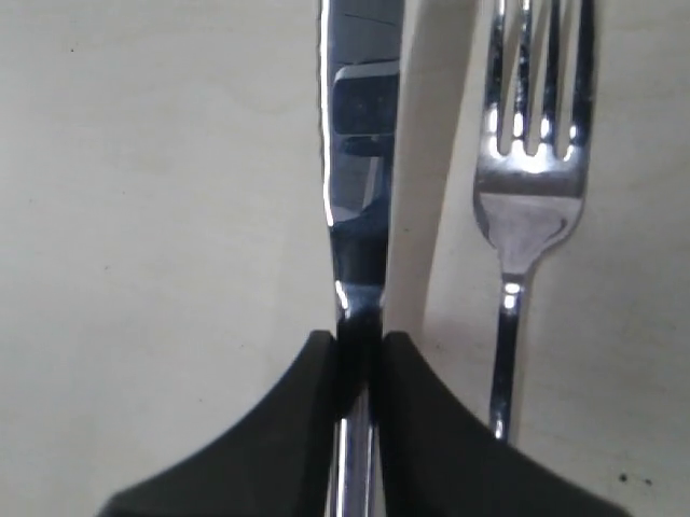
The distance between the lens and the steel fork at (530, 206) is 12.9 centimetres.
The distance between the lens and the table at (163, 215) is 17.6 centimetres.
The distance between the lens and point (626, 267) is 12.0 centimetres.
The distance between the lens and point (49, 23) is 20.3 centimetres.
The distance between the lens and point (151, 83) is 18.1 centimetres.
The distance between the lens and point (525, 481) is 6.2 centimetres.
